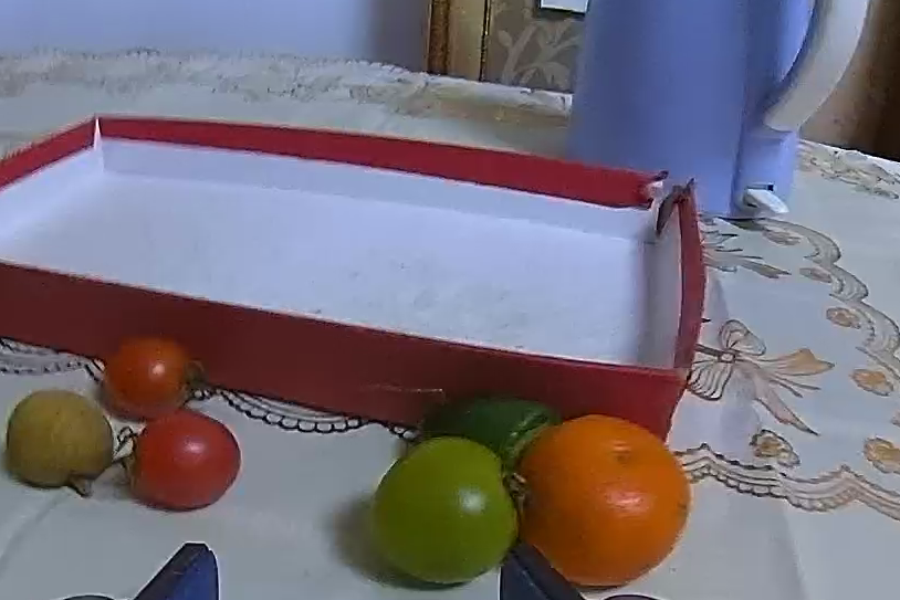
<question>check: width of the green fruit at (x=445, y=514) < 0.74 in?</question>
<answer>No.</answer>
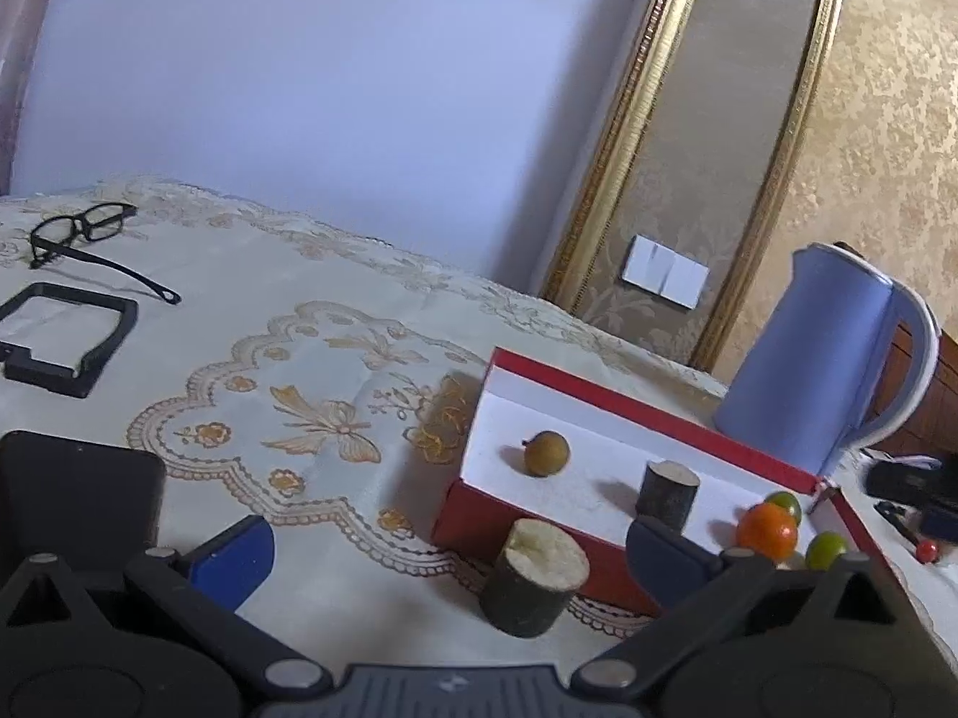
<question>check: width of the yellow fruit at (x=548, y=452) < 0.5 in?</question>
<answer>No.</answer>
